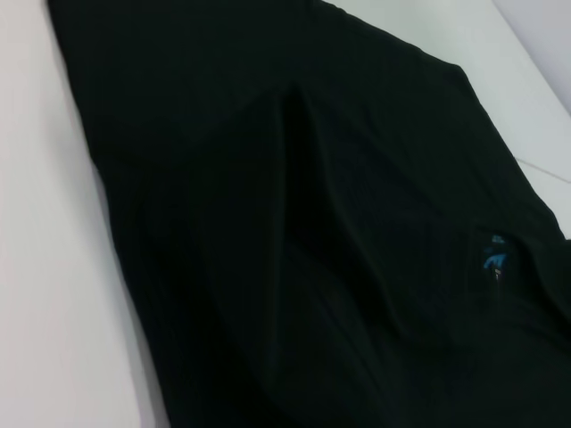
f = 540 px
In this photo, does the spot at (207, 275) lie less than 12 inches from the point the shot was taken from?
Yes.
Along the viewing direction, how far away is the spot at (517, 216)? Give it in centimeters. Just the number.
51.1
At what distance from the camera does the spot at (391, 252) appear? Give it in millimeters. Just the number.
340
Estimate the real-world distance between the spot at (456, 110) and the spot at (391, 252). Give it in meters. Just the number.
0.286
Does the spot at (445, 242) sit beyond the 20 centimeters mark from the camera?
Yes.
